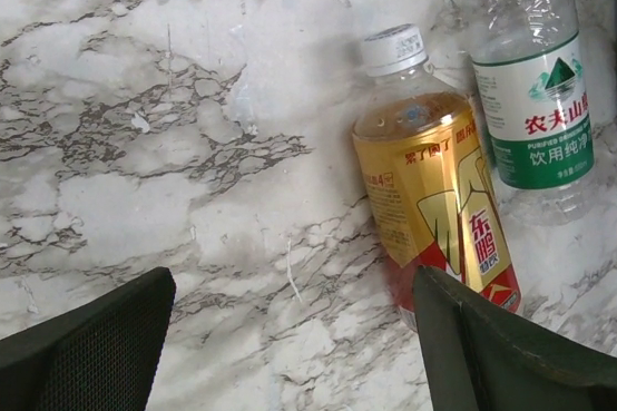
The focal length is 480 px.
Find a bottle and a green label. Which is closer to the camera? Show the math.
Bottle: pixel (423, 166), depth ≈ 23.8 cm
Green label: pixel (545, 163), depth ≈ 32.1 cm
Comparison: 23.8 < 32.1
Answer: bottle
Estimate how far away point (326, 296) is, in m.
0.29
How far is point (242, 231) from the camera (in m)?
0.25
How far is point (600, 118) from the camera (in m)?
0.44
